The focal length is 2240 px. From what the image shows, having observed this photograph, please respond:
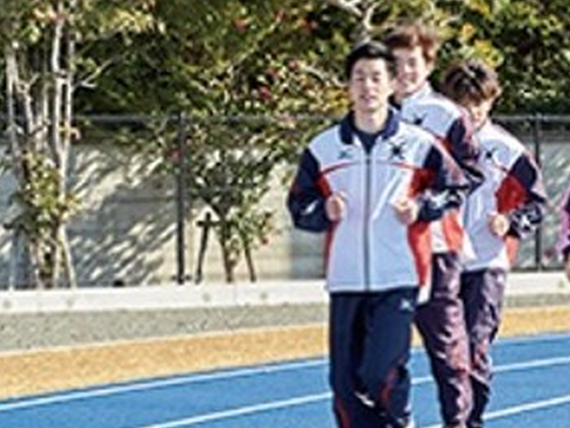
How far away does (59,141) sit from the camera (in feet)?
85.1

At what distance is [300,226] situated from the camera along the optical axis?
30.6 ft

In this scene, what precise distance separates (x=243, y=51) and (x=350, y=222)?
19.4m

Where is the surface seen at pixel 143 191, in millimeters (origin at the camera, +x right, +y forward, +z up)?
(-1765, 28052, 276)

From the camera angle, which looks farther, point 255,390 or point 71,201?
point 71,201

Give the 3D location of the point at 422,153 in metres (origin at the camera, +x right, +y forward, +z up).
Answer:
(0.59, 9.55, 0.26)

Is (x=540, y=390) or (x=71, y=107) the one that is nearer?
(x=540, y=390)

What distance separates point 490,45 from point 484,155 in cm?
2205

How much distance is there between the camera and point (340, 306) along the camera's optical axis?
31.5ft

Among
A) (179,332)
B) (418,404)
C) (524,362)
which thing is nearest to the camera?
(418,404)

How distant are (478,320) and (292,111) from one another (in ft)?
55.5

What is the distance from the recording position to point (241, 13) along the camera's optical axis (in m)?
27.8

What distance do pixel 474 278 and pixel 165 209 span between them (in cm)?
1735

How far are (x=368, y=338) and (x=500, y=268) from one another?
1.69 meters

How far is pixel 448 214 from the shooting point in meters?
9.77

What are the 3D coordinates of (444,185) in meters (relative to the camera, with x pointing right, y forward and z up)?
(0.68, 9.57, 0.12)

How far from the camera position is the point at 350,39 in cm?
2911

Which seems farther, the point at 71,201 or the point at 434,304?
the point at 71,201

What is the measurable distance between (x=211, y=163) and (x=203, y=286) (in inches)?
104

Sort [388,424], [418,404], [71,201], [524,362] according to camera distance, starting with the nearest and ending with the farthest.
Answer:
[388,424], [418,404], [524,362], [71,201]

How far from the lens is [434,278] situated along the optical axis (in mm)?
10221

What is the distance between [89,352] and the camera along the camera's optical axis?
59.5 ft

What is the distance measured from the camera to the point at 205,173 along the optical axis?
88.8 ft
